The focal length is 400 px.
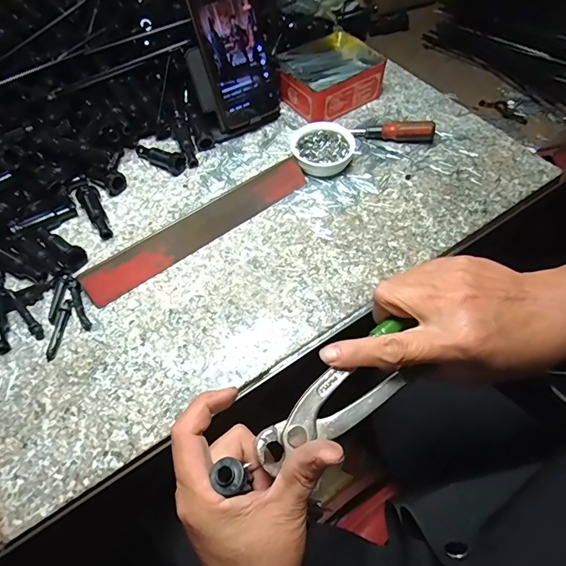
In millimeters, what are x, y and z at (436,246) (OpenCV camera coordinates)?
(160, -38, 412)

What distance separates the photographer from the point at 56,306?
38.1 centimetres

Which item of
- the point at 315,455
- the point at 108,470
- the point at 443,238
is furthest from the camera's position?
the point at 443,238

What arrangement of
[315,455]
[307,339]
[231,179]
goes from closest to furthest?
[315,455] → [307,339] → [231,179]

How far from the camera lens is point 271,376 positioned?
1.146 ft

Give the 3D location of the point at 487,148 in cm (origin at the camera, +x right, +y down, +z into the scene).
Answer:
(25.1, -16.4, 48.8)

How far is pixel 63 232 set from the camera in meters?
0.439

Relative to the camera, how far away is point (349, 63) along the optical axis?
0.562 m

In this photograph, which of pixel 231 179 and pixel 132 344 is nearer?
pixel 132 344

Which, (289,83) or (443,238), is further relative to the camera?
(289,83)

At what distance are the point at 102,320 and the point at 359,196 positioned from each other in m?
0.301

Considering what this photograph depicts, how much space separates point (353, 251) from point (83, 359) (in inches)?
10.90

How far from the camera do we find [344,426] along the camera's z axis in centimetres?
24.1

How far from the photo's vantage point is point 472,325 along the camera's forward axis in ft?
0.735

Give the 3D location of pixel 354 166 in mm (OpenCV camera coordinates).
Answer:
(87, -141, 481)

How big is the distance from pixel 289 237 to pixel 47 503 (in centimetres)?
30.8

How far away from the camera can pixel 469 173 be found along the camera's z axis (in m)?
0.466

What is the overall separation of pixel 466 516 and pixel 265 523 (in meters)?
0.149

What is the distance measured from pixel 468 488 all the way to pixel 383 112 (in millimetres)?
452

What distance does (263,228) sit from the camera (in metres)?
0.431

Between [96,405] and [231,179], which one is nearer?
[96,405]

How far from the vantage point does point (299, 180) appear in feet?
1.512

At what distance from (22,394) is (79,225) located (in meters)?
0.191
